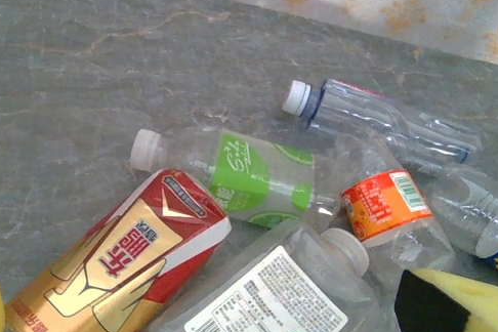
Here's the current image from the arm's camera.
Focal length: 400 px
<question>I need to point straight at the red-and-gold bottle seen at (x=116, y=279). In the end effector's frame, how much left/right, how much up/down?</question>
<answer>45 mm left, 94 mm down</answer>
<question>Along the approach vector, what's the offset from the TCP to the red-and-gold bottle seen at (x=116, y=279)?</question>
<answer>98 mm</answer>
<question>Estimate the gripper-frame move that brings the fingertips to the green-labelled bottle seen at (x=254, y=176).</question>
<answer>41 mm right, 79 mm down, 184 mm forward</answer>
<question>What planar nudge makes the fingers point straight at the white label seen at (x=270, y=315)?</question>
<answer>43 mm right, 125 mm down</answer>
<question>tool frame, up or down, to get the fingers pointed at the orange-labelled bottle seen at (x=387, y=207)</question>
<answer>Down</answer>
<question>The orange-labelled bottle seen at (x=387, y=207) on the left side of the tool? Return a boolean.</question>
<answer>False</answer>
